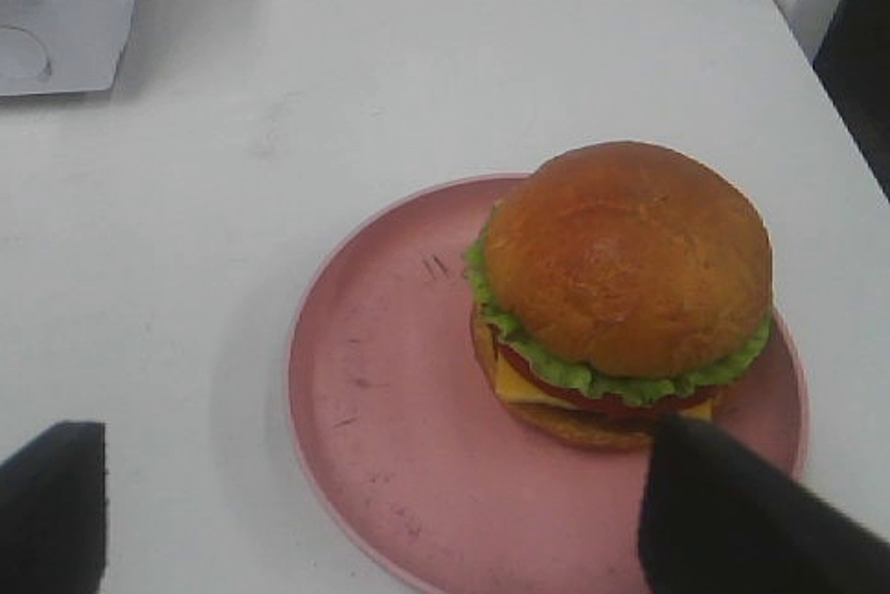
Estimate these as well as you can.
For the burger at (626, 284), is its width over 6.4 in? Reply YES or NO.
NO
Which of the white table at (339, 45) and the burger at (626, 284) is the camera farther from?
white table
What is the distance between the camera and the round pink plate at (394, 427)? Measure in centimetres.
38.3
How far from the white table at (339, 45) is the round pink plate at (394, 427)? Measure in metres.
0.268
